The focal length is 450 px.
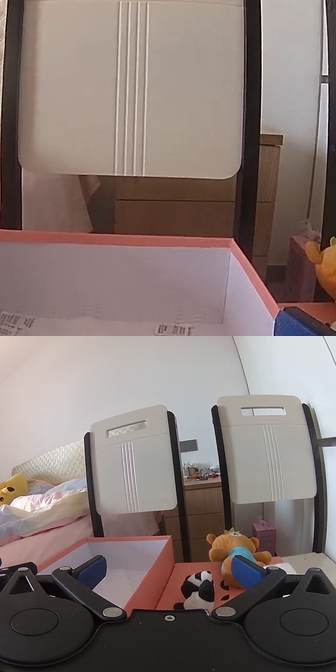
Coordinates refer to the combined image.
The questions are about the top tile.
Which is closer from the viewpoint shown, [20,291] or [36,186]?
[20,291]

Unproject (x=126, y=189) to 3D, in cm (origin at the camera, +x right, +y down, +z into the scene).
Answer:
(-9.5, 4.8, 102.9)

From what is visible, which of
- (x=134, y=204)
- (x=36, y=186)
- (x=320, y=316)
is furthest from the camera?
(x=134, y=204)

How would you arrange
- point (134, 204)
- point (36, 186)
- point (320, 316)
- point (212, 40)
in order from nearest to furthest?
point (320, 316), point (212, 40), point (36, 186), point (134, 204)

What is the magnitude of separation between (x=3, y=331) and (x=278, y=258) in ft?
3.844

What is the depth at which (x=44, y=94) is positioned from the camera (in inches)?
22.06

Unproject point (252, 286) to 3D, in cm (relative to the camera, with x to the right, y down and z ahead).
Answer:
(8.3, 11.3, 42.3)

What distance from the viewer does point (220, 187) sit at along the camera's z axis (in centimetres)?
106.6

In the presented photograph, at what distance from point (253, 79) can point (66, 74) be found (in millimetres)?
239

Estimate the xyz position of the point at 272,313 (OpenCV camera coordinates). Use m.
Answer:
(0.089, 0.120, 0.358)

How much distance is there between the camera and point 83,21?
0.558m

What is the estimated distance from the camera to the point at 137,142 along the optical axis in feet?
1.882

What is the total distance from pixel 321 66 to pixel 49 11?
3.724 ft

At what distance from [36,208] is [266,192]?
585 millimetres

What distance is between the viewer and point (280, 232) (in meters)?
1.522

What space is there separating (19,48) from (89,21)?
9.7 cm

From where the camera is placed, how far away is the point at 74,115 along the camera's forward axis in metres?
0.565

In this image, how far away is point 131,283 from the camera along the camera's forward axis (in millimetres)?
532

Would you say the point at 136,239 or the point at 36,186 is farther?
the point at 36,186

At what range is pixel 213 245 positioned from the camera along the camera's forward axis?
53.0 centimetres

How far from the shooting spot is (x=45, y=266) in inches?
20.61

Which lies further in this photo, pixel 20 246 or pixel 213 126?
pixel 213 126

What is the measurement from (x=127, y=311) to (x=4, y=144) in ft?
0.862
